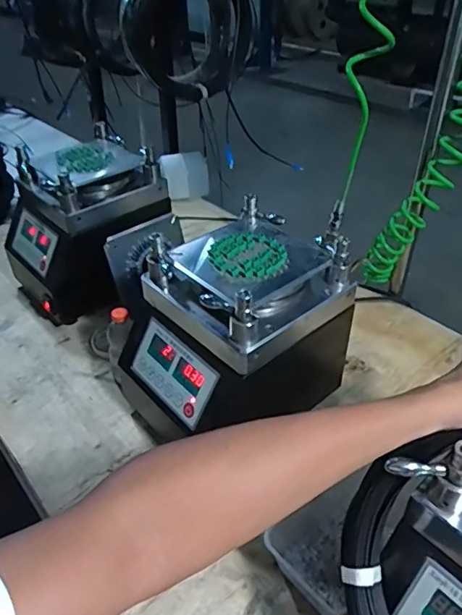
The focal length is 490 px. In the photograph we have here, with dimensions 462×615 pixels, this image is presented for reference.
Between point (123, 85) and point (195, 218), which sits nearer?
point (195, 218)

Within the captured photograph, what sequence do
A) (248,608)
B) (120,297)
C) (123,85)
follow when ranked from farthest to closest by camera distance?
(123,85)
(120,297)
(248,608)

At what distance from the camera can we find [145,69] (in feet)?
4.286

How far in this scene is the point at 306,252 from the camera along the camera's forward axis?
66.3cm

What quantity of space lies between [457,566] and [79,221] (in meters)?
0.744

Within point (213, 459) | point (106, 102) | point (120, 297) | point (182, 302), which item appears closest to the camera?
point (213, 459)

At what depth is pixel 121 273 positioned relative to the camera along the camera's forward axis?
3.124 feet

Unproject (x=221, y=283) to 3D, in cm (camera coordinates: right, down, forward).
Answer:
(-1.2, -3.1, 62.5)

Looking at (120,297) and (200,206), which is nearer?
(120,297)

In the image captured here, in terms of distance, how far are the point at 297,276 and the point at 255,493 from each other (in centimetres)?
36.4

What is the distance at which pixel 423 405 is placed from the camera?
37.0cm

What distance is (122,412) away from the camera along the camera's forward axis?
0.785 meters

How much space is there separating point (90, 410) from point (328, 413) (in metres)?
0.565

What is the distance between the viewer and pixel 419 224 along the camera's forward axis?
0.888 m

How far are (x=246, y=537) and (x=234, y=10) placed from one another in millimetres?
1254

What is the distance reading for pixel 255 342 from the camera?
1.917 feet

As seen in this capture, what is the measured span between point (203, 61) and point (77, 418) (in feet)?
3.385

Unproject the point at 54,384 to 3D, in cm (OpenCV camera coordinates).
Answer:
(-30.6, 13.4, 85.5)

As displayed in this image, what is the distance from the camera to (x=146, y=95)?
1.628 meters

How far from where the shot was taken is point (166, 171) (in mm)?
1446

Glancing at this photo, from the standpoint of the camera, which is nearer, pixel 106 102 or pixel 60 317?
pixel 60 317

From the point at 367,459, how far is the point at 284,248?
0.362 m

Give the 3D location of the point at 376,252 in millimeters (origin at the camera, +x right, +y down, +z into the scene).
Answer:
(288, -109, 979)
